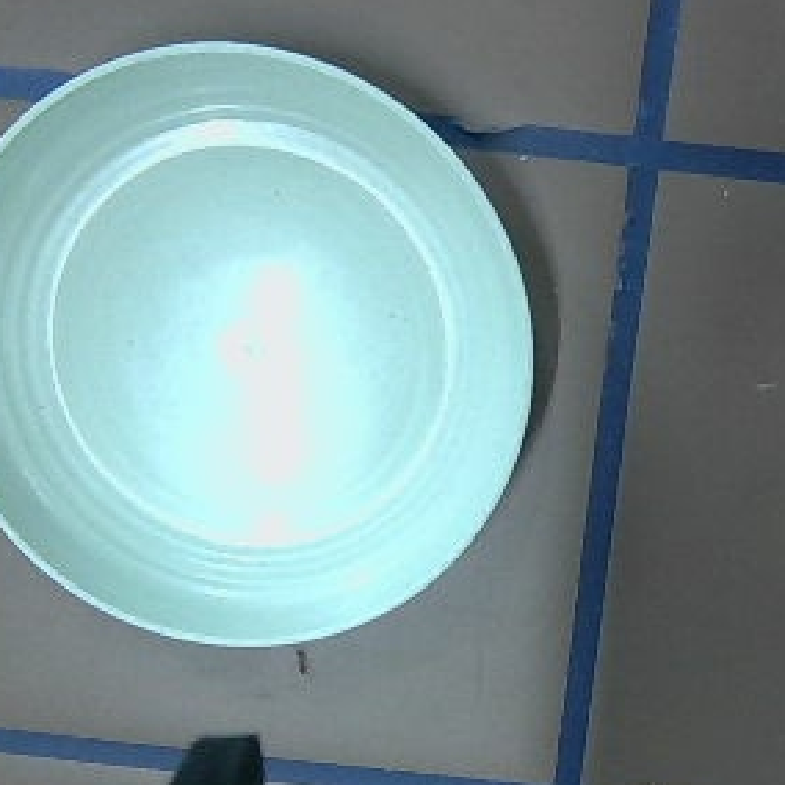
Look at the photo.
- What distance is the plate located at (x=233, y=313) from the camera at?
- 0.439 m
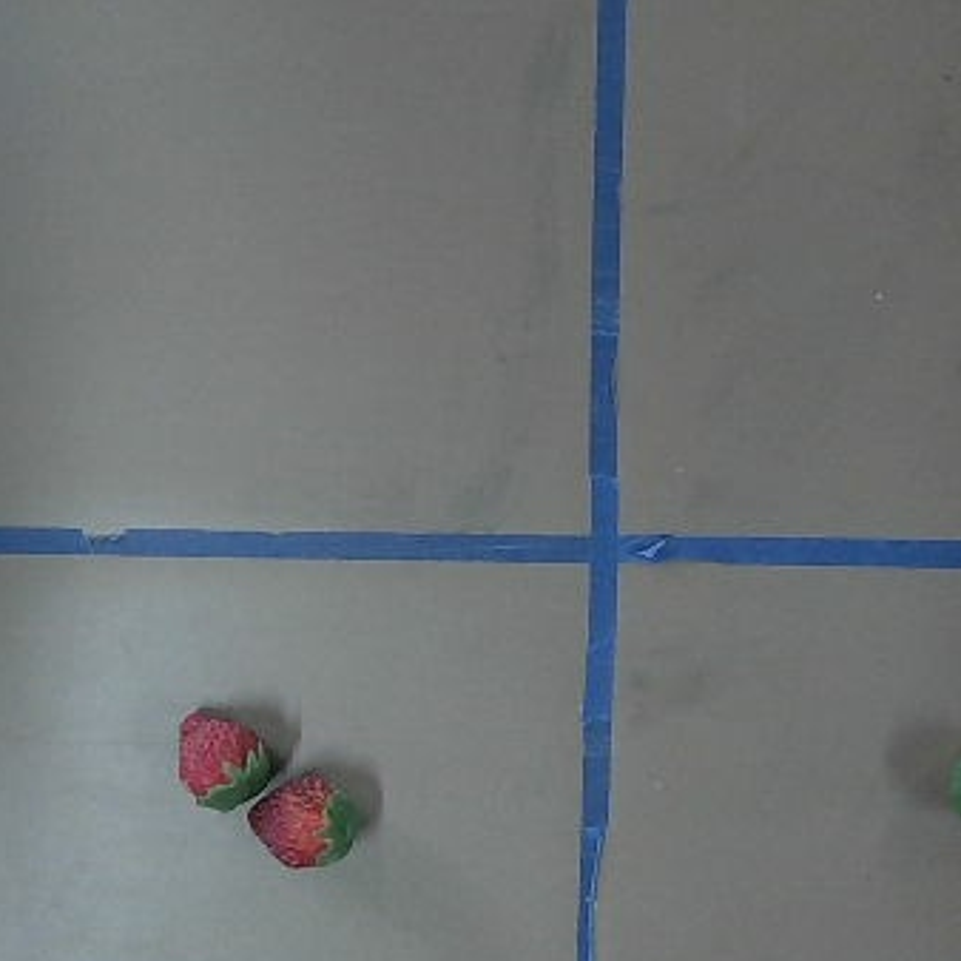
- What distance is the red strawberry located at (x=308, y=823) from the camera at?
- 0.457 m
